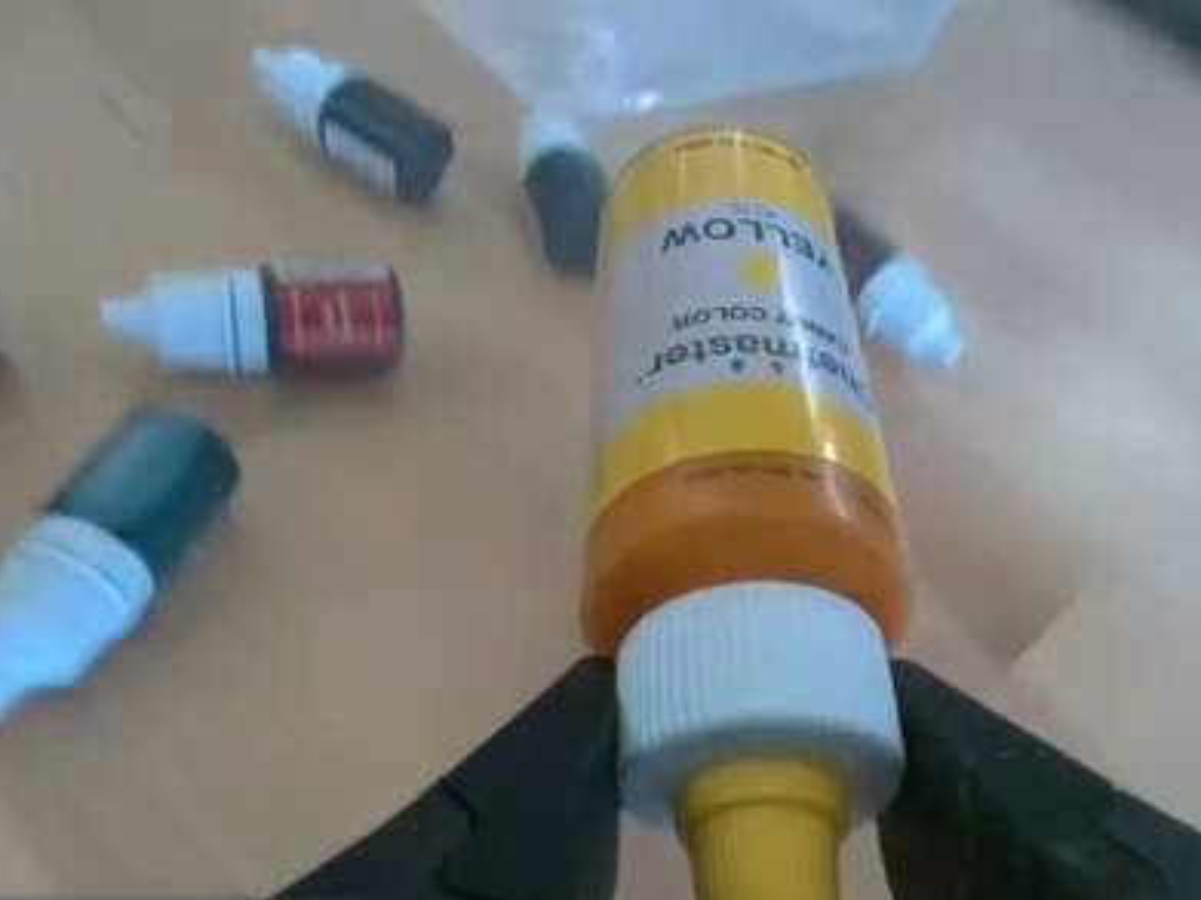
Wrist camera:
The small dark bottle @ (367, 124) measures 1.9 cm across.
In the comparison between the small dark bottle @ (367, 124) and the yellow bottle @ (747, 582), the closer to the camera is the yellow bottle.
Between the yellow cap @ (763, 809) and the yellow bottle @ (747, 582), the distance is 2.2 cm.
